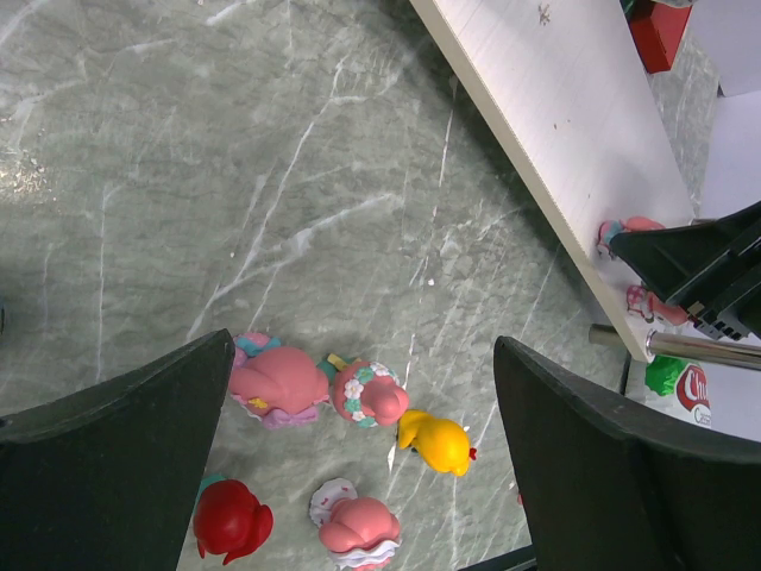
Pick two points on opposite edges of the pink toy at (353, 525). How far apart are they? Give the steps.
True span ≈ 4.2 cm
Endpoints: (330, 550), (378, 501)
Apparent span = sqrt((378 - 330)^2 + (550 - 501)^2) = 69 px
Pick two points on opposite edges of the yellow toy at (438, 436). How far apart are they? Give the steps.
True span ≈ 3.3 cm
Endpoints: (424, 459), (450, 420)
Apparent span = sqrt((450 - 424)^2 + (459 - 420)^2) = 47 px
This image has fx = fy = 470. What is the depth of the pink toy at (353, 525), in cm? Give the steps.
Depth = focal length * true span / apparent span = 470 * 4.2 / 69 = 28.6 cm
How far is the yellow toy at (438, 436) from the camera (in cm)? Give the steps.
Depth = focal length * true span / apparent span = 470 * 3.3 / 47 = 33.0 cm
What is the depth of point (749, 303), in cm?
30.8
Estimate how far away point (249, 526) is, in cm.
23.8
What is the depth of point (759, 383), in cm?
69.4
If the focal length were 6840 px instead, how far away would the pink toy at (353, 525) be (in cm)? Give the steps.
Depth = focal length * true span / apparent span = 6840 * 4.2 / 69 = 416.3 cm
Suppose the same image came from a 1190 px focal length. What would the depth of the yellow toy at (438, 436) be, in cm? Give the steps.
Depth = focal length * true span / apparent span = 1190 * 3.3 / 47 = 83.6 cm
